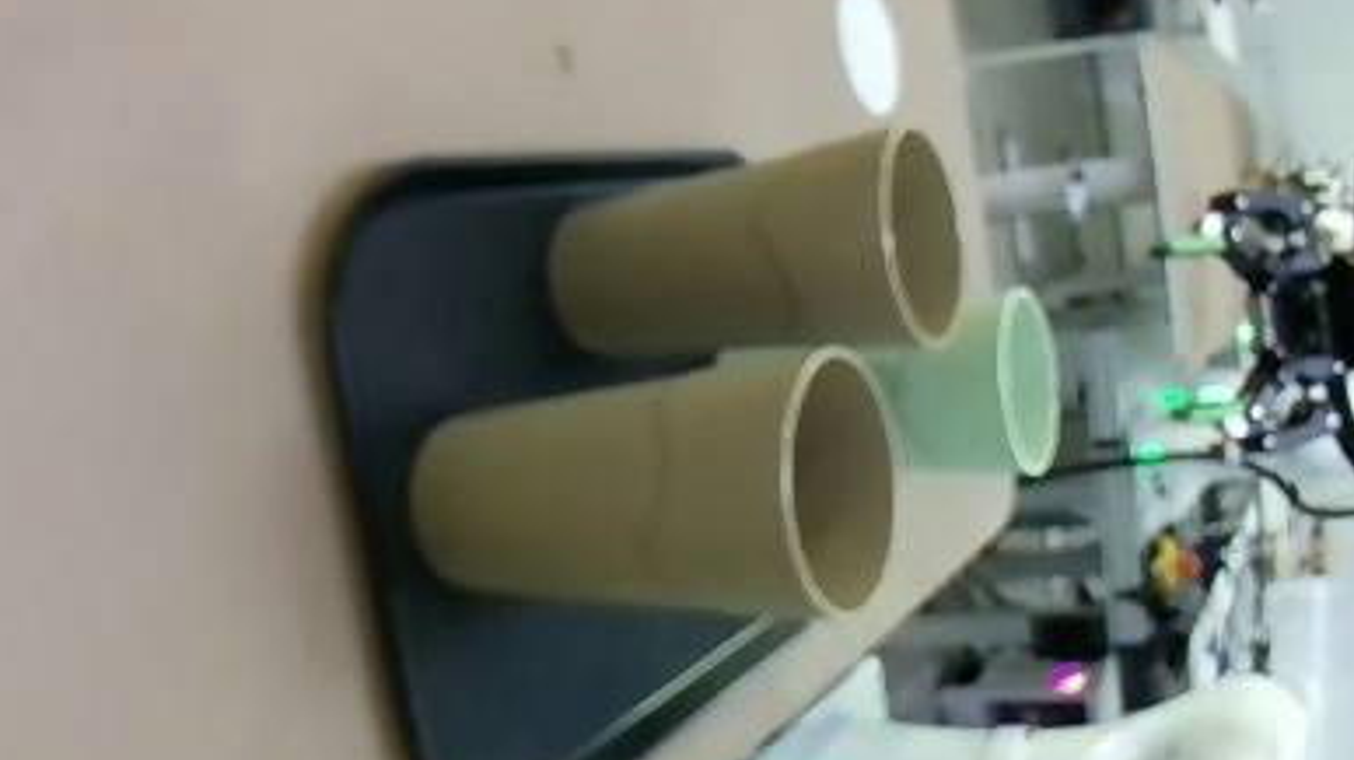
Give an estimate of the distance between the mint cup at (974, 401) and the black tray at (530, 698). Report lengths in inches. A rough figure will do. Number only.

9

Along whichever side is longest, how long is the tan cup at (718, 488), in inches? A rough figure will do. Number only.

7

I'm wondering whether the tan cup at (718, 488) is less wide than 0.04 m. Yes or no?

No.

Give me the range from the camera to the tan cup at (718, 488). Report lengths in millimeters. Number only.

372

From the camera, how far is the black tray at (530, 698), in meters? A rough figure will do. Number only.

0.50

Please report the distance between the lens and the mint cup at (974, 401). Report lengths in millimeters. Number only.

555

